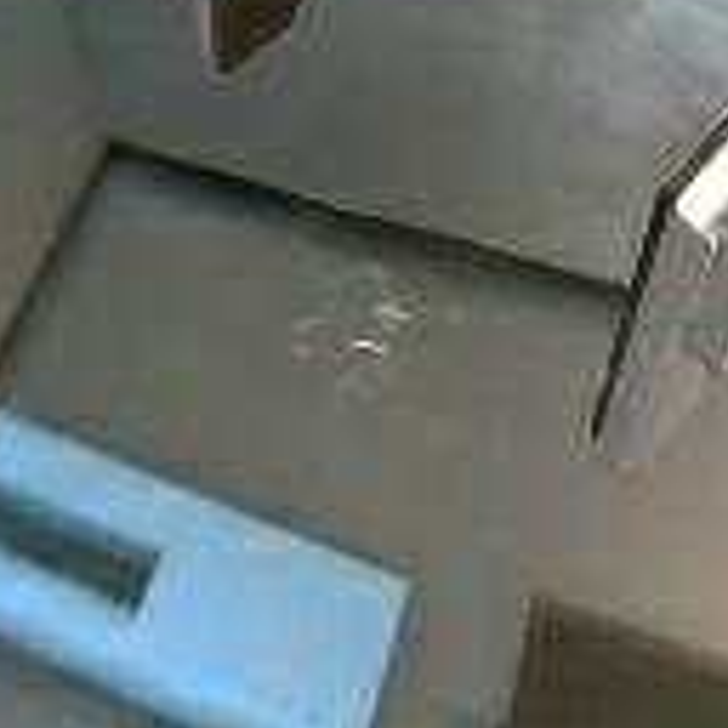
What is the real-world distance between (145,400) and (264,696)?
10.8 centimetres

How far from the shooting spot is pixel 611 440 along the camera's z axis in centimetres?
13.4

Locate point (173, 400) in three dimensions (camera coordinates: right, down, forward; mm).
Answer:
(-70, 10, 328)

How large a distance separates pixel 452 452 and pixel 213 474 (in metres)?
0.085

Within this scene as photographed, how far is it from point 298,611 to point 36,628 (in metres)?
0.079

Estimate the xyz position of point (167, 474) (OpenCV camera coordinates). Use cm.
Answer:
(-6.9, 2.9, 31.4)

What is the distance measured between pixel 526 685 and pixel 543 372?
4.18 inches

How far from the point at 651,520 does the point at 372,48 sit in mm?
171

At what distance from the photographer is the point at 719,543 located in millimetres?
300

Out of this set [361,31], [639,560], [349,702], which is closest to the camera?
[349,702]

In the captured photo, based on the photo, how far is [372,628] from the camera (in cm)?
26.6

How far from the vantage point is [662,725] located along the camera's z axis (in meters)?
0.246

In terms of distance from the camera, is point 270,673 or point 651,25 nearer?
point 270,673

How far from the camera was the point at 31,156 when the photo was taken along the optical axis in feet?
1.158

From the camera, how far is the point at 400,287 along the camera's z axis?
0.353m

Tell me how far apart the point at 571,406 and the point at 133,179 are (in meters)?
0.196

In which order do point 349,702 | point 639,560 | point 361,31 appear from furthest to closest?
point 361,31 → point 639,560 → point 349,702

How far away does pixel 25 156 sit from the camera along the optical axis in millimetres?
351

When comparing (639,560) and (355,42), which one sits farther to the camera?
(355,42)

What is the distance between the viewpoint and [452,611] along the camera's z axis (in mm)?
290

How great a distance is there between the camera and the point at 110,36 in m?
0.376

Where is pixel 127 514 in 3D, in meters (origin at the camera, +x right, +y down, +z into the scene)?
(-0.075, 0.036, 0.284)
